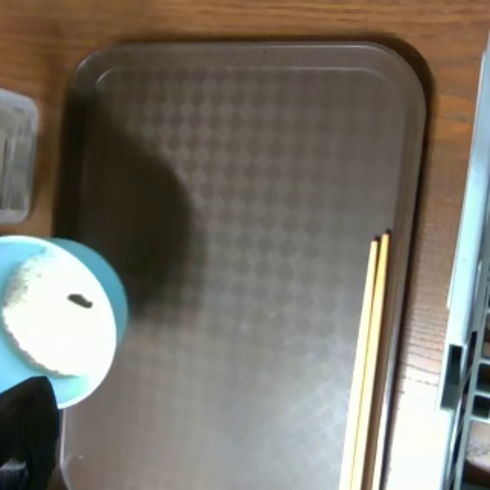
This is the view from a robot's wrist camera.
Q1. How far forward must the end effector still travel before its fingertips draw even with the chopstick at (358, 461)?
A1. 17.2 cm

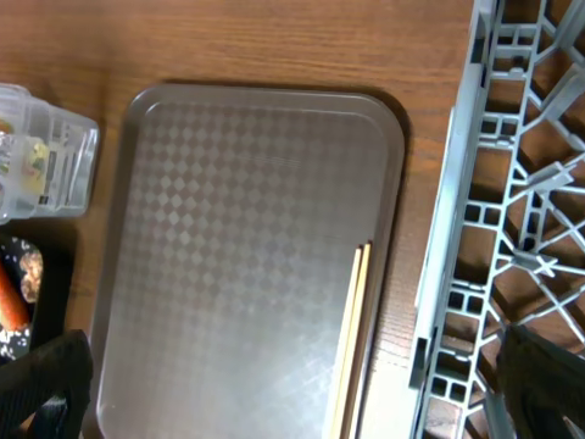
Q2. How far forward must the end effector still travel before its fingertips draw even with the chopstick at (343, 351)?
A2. 18.9 cm

